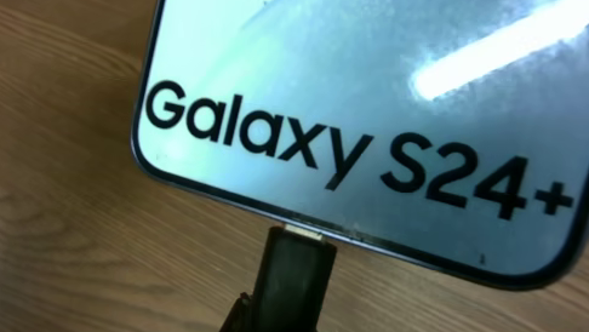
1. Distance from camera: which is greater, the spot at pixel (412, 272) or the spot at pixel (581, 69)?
The spot at pixel (412, 272) lies farther out.
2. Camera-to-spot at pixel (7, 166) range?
The depth is 35.2 centimeters.
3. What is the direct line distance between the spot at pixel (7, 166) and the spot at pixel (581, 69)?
About 42.5 centimeters.
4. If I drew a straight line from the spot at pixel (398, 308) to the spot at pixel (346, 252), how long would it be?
Somewhere around 5.2 centimeters.
